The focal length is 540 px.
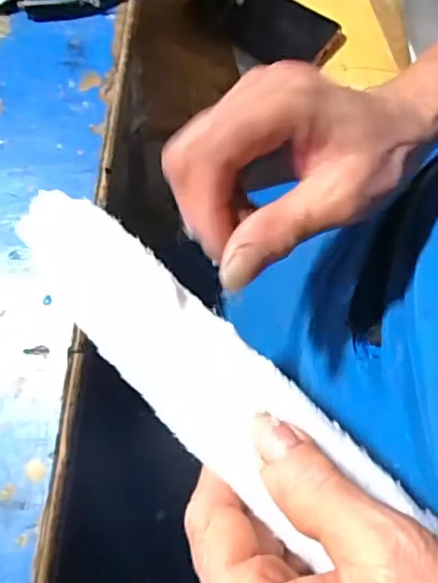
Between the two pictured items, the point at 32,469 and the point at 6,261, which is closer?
the point at 32,469

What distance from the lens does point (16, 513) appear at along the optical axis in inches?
9.91

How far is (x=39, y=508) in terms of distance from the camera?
25.0 cm

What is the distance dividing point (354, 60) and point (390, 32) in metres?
0.062

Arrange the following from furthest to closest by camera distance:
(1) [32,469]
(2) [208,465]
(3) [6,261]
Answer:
(3) [6,261], (1) [32,469], (2) [208,465]

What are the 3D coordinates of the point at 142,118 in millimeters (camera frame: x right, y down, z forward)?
(-82, -194, 600)

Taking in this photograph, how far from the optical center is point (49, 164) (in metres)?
0.306

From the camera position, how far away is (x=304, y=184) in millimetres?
199

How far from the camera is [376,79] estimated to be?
55.6cm

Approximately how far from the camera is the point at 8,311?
11.09 inches

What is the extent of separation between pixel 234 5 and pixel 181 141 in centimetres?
44.8

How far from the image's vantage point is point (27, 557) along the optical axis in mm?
246

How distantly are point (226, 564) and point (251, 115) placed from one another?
139 mm

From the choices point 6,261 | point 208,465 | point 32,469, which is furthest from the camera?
point 6,261

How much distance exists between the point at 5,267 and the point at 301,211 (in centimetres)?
16.8

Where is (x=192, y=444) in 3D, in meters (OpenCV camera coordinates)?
(-0.007, 0.048, 0.177)

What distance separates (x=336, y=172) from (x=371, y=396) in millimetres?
112

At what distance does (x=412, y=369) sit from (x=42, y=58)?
0.277 m

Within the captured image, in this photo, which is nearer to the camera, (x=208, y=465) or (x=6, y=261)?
(x=208, y=465)

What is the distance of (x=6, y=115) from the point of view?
317 millimetres

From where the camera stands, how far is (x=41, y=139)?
311 mm

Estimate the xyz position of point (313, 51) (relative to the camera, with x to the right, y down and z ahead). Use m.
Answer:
(0.104, -0.262, 0.560)
